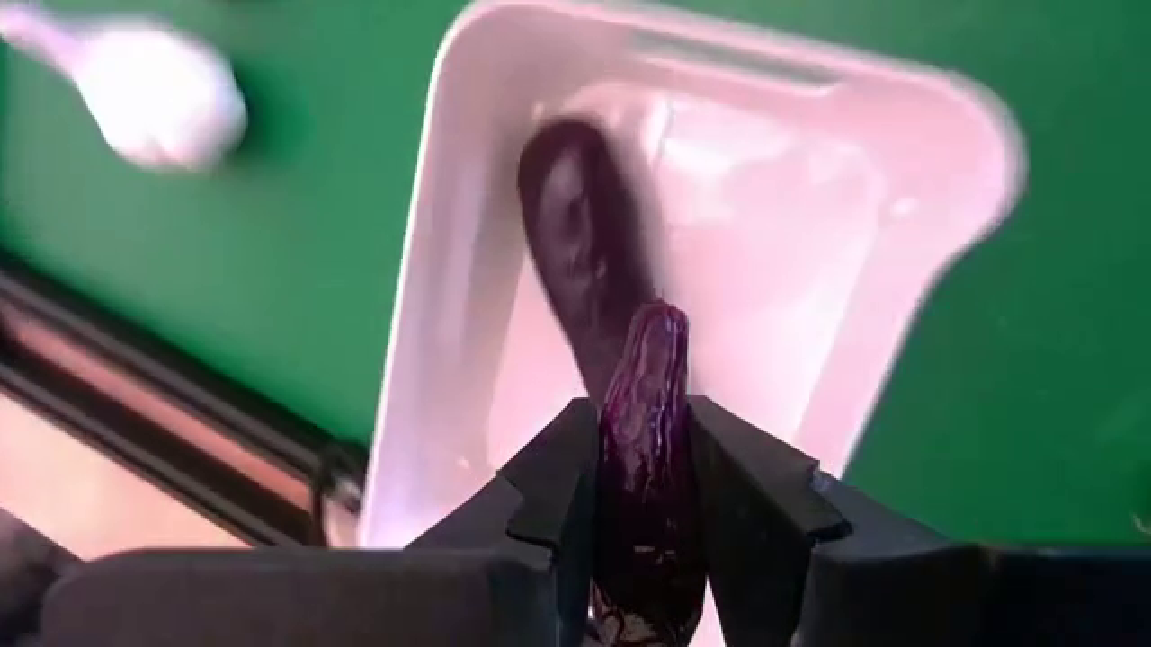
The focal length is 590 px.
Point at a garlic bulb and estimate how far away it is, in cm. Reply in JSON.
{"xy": [150, 74], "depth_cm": 22.6}
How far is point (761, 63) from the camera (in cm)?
19.8
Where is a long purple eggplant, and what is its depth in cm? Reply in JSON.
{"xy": [581, 218], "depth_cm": 18.9}
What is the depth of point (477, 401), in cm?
25.6
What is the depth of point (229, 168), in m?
0.272
